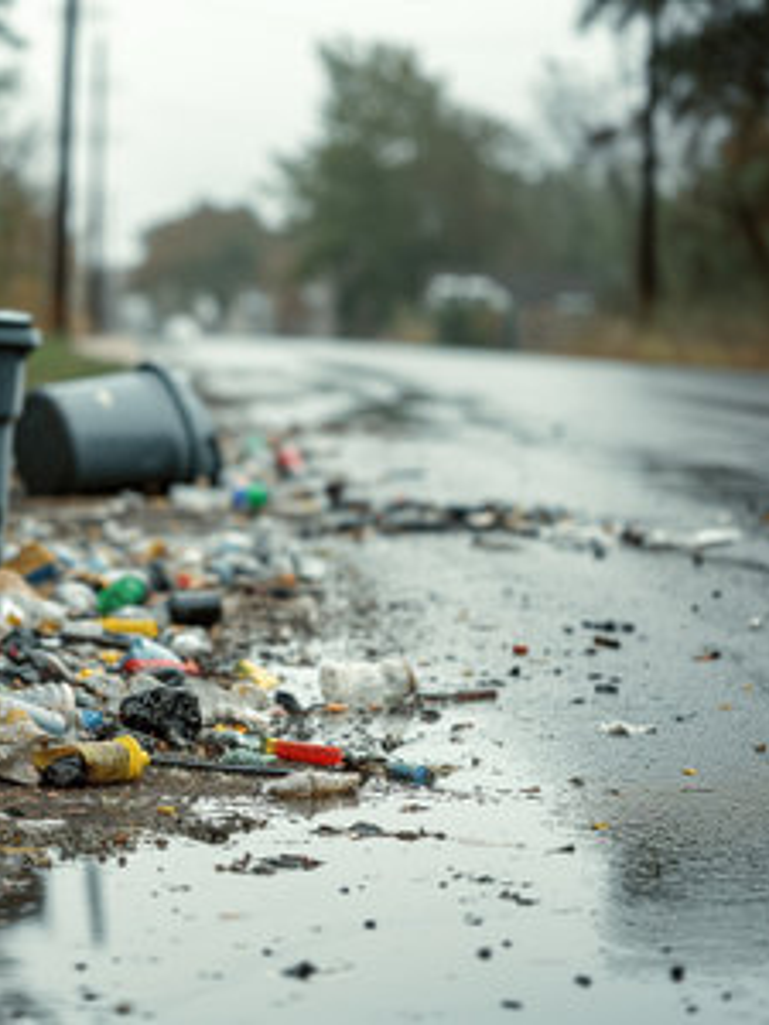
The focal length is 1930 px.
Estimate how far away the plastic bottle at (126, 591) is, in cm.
707.0
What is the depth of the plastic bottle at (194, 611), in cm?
691.4
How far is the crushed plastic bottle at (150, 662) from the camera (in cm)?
596.5
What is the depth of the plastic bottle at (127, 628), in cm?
655.9
